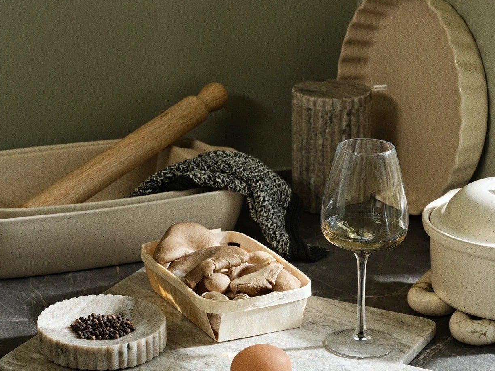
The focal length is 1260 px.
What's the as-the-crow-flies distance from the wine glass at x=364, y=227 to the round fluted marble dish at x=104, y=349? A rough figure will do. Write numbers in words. One foot.
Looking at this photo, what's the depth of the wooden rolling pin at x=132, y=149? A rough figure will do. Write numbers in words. Five feet.
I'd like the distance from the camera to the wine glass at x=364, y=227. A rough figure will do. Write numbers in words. Four feet.
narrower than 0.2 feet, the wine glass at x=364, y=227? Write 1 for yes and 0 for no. 0
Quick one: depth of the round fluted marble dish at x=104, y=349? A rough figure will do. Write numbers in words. Four feet.
